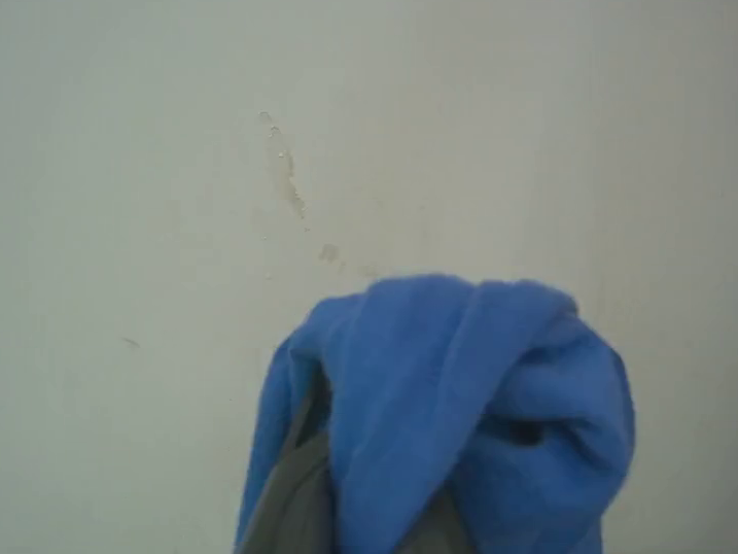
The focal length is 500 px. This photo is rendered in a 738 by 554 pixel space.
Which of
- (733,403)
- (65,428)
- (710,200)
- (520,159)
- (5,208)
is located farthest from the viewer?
(733,403)

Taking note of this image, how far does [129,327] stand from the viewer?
0.398 m

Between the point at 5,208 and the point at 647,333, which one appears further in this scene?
the point at 647,333

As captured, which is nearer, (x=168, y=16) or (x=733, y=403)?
(x=168, y=16)

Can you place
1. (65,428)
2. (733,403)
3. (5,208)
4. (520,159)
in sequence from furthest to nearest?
(733,403)
(520,159)
(65,428)
(5,208)

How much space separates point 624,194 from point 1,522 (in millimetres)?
679

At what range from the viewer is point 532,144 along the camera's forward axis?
0.509 metres

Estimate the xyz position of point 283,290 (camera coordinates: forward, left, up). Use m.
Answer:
(0.441, 0.074, -0.013)

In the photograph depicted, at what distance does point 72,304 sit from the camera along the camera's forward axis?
38.1 centimetres

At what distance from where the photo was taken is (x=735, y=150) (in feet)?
2.055

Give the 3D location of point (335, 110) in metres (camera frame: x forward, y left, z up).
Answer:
(0.428, 0.027, 0.135)

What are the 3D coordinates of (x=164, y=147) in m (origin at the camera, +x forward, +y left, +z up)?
(0.386, 0.151, 0.095)

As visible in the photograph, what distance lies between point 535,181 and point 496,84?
0.336 feet

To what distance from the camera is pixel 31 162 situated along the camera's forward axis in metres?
0.355

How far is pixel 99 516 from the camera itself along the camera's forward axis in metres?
0.414

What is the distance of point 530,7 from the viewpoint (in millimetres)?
479

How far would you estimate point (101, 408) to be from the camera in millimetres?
401

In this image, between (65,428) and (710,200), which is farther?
(710,200)

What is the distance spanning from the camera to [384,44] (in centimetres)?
43.3

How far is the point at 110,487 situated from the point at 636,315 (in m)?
0.604

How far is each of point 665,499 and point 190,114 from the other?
810 mm

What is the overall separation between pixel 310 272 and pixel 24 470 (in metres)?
0.280

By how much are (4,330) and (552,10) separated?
0.537 m
